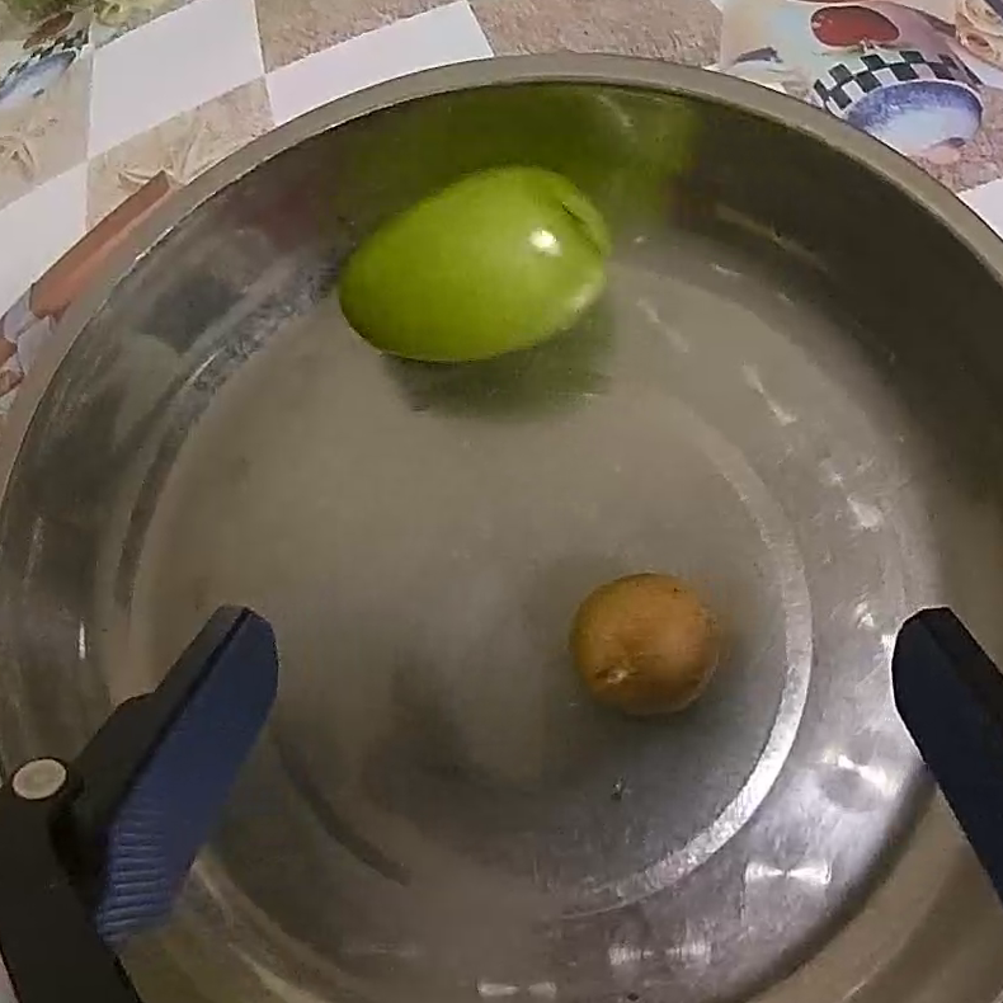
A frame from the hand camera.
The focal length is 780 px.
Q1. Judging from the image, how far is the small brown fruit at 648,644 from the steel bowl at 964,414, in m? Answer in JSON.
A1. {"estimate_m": 0.079}

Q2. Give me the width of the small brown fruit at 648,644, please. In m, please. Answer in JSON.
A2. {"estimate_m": 0.025}

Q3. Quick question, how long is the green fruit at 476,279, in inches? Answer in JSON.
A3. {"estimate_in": 2.1}

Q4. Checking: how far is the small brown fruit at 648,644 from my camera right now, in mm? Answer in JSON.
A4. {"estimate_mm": 123}

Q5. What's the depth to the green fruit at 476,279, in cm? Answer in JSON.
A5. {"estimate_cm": 14.3}

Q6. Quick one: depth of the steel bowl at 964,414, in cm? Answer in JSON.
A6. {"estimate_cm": 14.3}

